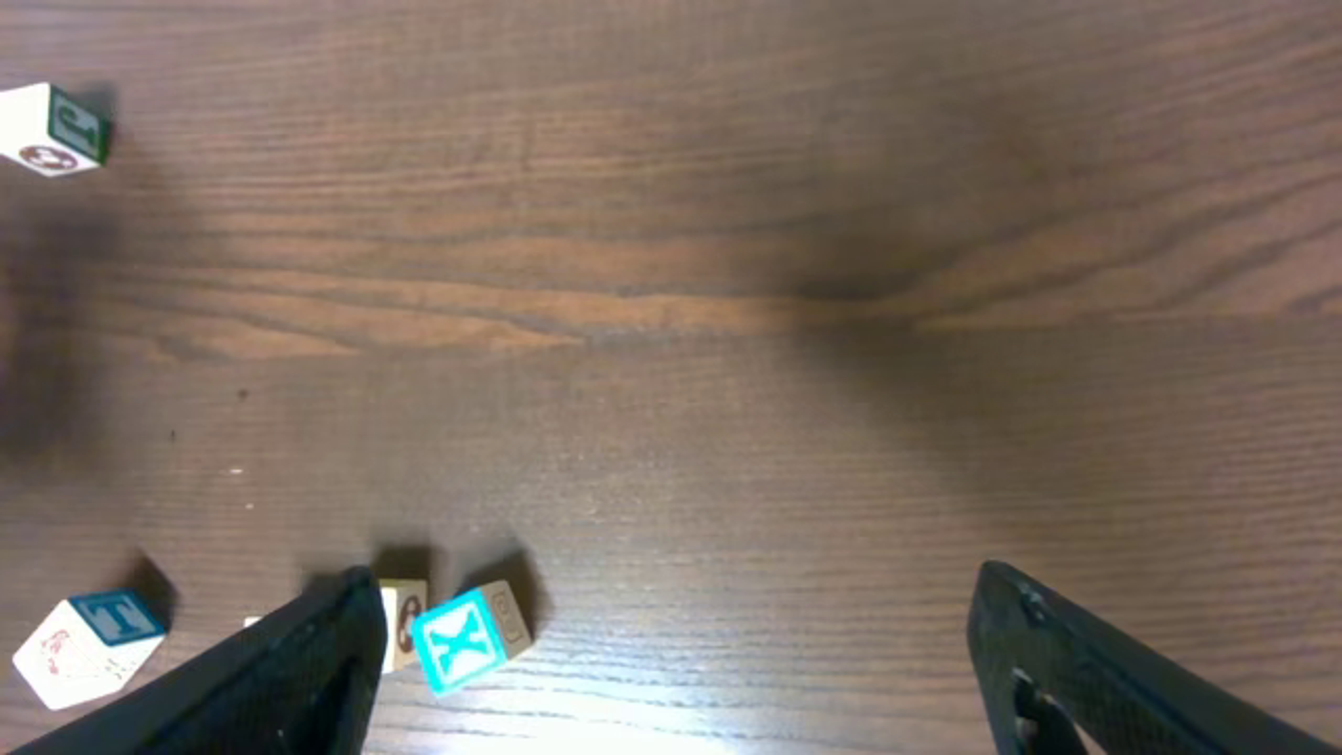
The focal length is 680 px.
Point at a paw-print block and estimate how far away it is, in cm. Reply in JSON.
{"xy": [472, 636], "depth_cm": 24.6}
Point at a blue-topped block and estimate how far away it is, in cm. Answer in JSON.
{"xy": [114, 611], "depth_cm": 28.2}
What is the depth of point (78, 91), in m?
0.355
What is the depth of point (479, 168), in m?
0.319
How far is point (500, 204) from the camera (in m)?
0.314
